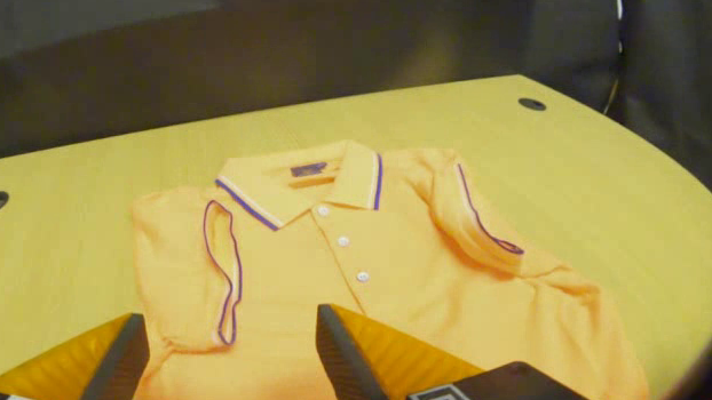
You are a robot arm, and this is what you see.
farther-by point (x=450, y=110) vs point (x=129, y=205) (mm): 228
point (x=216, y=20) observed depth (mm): 416
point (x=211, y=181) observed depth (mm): 381
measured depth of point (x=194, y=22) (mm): 404
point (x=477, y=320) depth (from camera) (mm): 244
